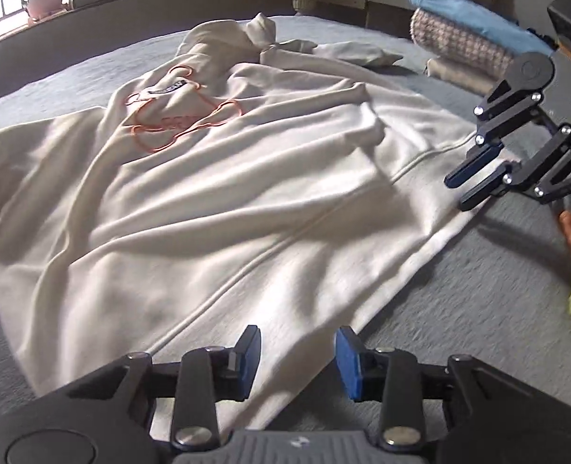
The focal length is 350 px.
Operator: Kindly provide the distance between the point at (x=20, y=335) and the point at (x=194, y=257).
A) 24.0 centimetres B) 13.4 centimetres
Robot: B
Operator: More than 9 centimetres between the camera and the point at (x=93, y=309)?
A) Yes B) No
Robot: A
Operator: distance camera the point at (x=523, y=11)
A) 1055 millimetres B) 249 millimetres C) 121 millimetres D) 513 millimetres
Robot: A
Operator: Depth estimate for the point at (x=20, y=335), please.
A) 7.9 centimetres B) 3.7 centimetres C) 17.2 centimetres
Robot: C
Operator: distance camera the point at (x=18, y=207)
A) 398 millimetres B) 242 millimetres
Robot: B
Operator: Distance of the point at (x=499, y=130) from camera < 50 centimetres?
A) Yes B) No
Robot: A
